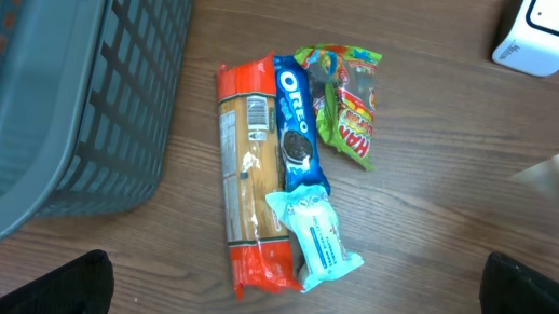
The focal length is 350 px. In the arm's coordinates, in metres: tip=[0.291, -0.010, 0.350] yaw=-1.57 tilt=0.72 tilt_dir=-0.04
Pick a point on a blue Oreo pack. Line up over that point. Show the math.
Blue Oreo pack: at (295, 115)
Spot straight below the gripper: (278, 250)
Offset right in the image ~ 0.017 m
Offset up in the image ~ 0.165 m
Image right, in the arm's axes = (cos(yaw), sin(yaw)) = (cos(-1.57), sin(-1.57)) = (0.001, -1.000)
Image up, in the arm's axes = (-sin(yaw), cos(yaw)) = (1.000, 0.001)
Move = offset right * image right + offset up * image up = 0.017 * (0.001, -1.000) + 0.165 * (1.000, 0.001) = (0.165, -0.017) m
Target = tip + move = (0.291, -0.010) + (0.165, -0.017) = (0.456, -0.027) m
Length of the move = sqrt(0.165**2 + (-0.017)**2) = 0.166 m
Lined up before moving (within 0.02 m)? 0.166 >= 0.02, so no
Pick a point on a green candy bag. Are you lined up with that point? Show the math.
Green candy bag: at (340, 66)
Spot straight below the gripper: (278, 250)
Offset right in the image ~ 0.070 m
Offset up in the image ~ 0.217 m
Image right, in the arm's axes = (cos(yaw), sin(yaw)) = (cos(-1.57), sin(-1.57)) = (0.001, -1.000)
Image up, in the arm's axes = (-sin(yaw), cos(yaw)) = (1.000, 0.001)
Move = offset right * image right + offset up * image up = 0.070 * (0.001, -1.000) + 0.217 * (1.000, 0.001) = (0.217, -0.070) m
Target = tip + move = (0.291, -0.010) + (0.217, -0.070) = (0.508, -0.080) m
Length of the move = sqrt(0.217**2 + (-0.070)**2) = 0.228 m
Lined up (within 0.02 m)? 0.228 >= 0.02, so no
